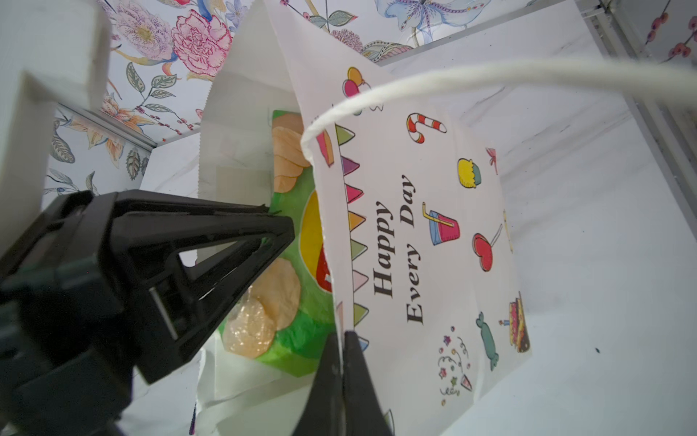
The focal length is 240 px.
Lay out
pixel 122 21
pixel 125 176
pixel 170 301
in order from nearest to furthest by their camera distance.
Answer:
pixel 170 301 → pixel 122 21 → pixel 125 176

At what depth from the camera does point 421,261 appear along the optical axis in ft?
0.473

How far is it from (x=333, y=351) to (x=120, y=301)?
72 millimetres

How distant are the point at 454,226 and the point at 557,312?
22.9cm

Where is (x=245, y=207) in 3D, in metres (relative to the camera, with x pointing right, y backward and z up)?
(-0.055, -0.144, -0.001)

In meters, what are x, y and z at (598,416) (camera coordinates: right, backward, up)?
(0.264, -0.247, -0.200)

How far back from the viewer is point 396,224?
13.4 centimetres

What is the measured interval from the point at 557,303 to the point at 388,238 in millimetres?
298

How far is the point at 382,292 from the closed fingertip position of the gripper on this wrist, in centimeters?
3.3

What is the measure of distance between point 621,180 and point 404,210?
1.155 ft

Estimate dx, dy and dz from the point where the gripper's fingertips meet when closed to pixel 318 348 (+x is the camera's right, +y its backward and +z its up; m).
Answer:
(-0.012, -0.056, -0.032)

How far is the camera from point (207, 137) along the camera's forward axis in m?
0.177

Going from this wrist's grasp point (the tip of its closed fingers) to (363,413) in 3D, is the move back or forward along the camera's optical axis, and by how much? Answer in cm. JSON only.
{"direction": "back", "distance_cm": 3.5}

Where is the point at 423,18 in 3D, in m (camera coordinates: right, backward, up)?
(0.172, -0.493, 0.356)

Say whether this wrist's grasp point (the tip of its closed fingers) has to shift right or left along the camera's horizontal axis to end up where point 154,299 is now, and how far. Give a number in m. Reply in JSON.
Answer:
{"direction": "left", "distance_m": 0.072}

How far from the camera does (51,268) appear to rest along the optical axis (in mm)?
69

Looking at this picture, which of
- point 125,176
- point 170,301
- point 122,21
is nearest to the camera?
point 170,301

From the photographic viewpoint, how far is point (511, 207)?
339 mm

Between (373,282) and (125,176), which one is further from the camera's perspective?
(125,176)

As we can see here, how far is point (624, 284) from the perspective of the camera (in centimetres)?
27.1

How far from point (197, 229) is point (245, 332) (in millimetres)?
82

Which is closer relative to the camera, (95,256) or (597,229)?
(95,256)

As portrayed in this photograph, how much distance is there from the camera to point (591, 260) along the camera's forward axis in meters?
0.288

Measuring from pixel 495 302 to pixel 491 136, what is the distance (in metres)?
0.277

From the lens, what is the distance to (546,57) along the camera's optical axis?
38.8 cm

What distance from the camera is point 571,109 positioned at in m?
0.350

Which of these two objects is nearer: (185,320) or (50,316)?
(50,316)
